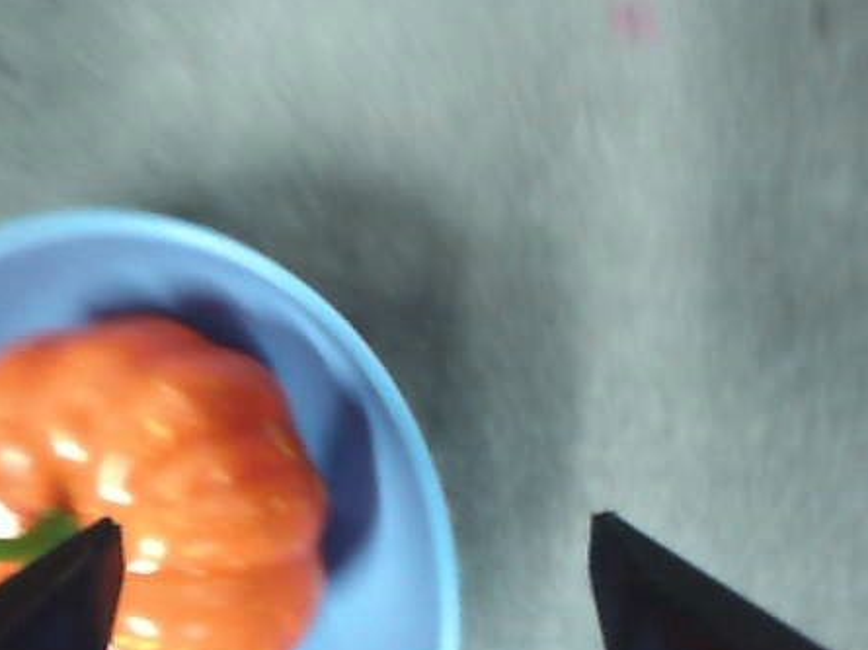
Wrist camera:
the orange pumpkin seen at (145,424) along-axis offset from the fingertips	3.0 cm
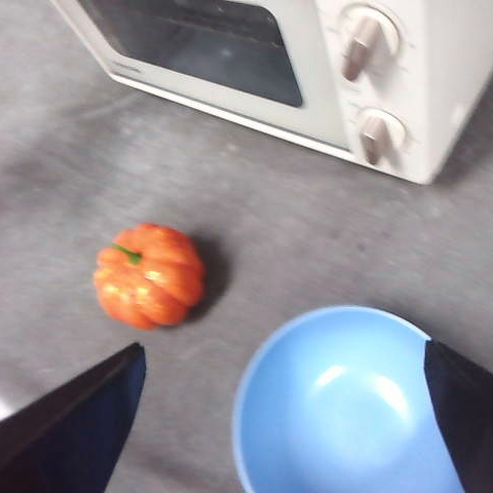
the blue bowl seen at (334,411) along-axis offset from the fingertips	14.2 cm
